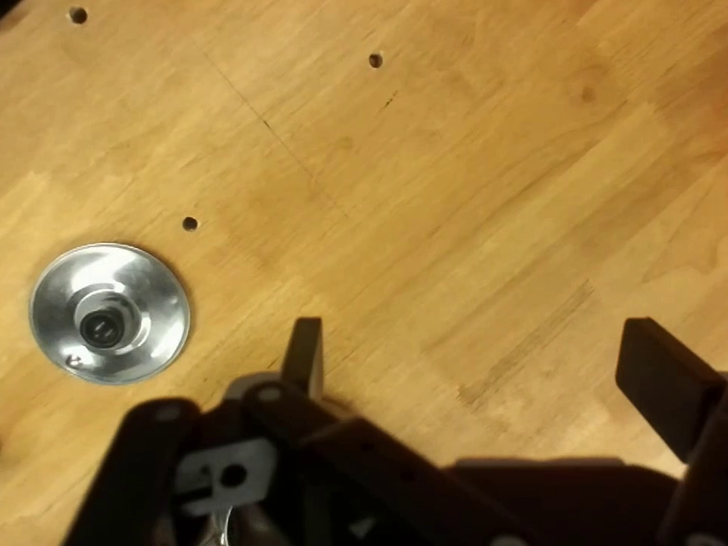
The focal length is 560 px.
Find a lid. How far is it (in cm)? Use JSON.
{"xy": [150, 303], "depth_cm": 35.6}
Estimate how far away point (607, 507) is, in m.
0.086
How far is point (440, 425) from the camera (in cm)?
43.0
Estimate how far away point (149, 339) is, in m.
0.361
